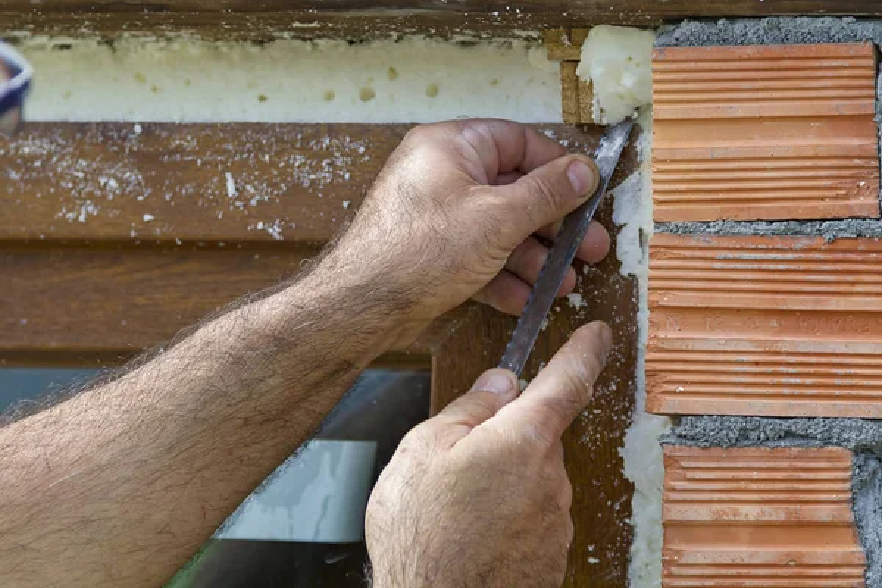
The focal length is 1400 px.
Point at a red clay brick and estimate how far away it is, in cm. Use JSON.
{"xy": [765, 133], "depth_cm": 75.0}
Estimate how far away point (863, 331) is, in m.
0.74
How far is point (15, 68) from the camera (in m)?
0.85
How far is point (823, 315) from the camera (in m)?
0.75
